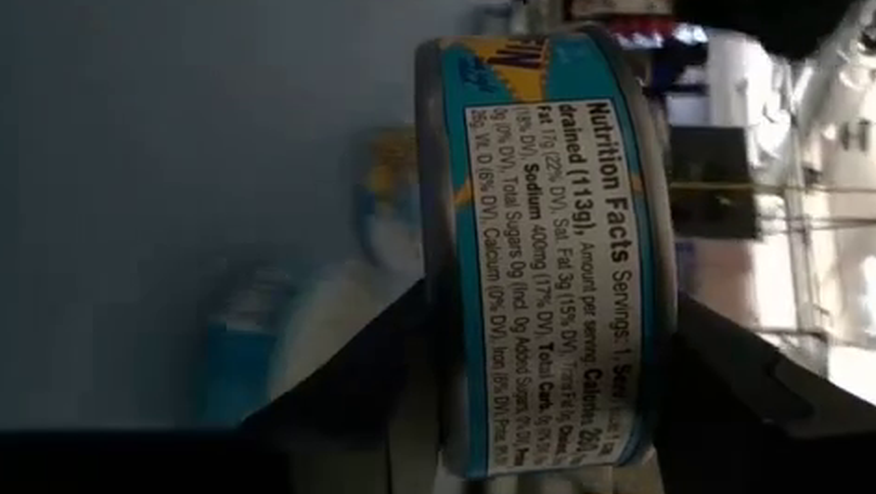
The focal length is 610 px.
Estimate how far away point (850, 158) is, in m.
3.56
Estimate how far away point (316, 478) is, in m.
0.04
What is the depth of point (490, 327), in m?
0.08
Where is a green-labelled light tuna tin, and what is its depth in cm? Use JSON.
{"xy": [548, 240], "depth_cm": 8.0}
